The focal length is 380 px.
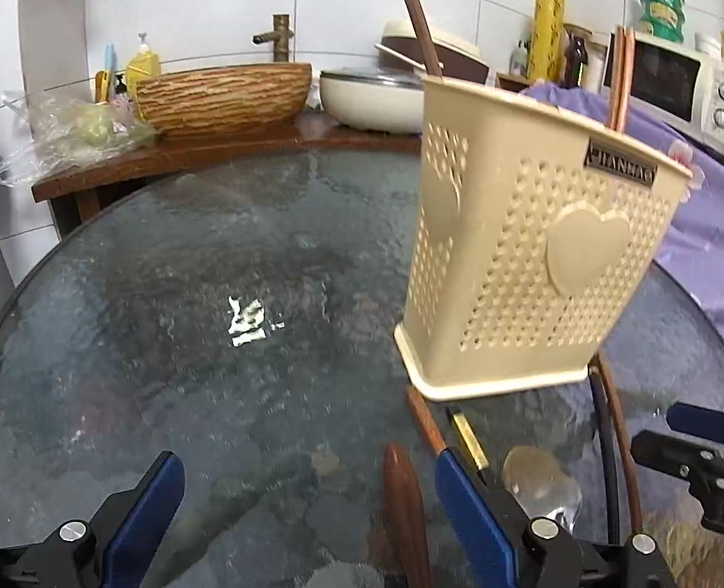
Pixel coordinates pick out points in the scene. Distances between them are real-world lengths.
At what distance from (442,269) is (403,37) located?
3.053 feet

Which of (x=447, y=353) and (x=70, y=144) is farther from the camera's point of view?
(x=70, y=144)

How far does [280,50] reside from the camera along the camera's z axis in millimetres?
856

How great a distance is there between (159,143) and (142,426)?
26.62 inches

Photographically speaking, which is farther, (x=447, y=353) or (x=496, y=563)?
(x=447, y=353)

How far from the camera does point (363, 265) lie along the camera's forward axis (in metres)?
0.314

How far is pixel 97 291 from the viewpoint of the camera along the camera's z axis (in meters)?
0.255

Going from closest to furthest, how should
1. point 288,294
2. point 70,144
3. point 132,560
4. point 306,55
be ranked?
point 132,560 < point 288,294 < point 70,144 < point 306,55

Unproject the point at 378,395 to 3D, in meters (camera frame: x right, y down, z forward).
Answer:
(0.010, 0.055, 0.203)

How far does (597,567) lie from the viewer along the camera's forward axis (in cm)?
5.8

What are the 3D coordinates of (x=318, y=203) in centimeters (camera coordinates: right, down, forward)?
(-4.7, -10.2, 41.7)

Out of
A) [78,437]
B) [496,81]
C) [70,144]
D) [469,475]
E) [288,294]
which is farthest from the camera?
[496,81]

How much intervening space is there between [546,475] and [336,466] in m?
0.107

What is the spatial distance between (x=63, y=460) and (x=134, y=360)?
3.14 inches

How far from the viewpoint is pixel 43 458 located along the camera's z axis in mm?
134

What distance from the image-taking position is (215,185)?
454 mm

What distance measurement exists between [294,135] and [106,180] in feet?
1.199

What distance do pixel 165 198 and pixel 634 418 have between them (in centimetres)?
52.1

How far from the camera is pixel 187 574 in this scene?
4.33 inches

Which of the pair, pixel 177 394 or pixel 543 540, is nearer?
pixel 543 540

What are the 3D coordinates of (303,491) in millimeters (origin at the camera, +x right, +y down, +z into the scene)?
(-25, 87, 151)

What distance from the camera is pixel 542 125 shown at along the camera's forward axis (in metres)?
0.116

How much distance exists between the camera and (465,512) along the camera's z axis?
0.289ft
